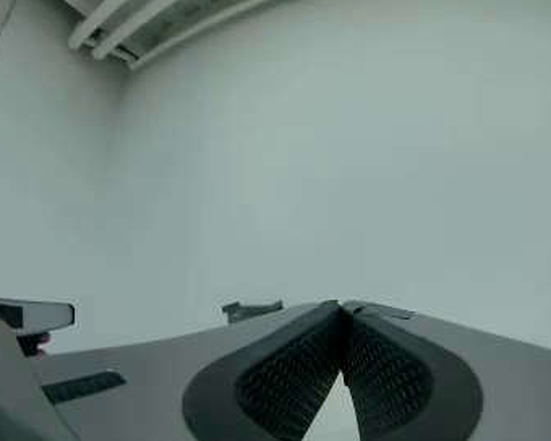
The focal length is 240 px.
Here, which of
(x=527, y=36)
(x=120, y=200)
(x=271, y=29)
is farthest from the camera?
(x=120, y=200)

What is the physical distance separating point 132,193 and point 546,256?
1.823 m

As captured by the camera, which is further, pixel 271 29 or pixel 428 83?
pixel 271 29

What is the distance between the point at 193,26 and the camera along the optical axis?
1.167m

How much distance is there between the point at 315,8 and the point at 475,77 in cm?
83.2

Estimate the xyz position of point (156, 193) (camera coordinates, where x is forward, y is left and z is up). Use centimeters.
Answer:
(121.3, 59.5, 11.9)

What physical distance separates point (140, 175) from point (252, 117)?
0.738 m

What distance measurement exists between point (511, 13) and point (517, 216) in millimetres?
892

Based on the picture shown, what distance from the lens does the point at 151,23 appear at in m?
1.454

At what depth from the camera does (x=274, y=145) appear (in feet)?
3.001

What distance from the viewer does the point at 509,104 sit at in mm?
506

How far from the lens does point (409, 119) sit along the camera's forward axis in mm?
678

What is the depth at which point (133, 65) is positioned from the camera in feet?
4.714

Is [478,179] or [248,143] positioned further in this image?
[248,143]

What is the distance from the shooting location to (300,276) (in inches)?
32.05

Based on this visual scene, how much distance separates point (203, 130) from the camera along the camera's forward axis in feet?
3.649

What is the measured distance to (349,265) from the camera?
74.0 centimetres

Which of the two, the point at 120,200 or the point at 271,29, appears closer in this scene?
the point at 271,29

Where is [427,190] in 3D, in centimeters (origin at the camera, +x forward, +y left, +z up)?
(64.0, -45.6, 8.3)

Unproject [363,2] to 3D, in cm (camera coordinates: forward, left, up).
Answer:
(79.6, -34.8, 99.7)

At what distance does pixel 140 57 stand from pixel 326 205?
1.740 m

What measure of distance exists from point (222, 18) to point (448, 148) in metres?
1.339

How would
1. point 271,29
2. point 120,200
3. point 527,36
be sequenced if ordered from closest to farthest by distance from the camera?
point 527,36
point 271,29
point 120,200
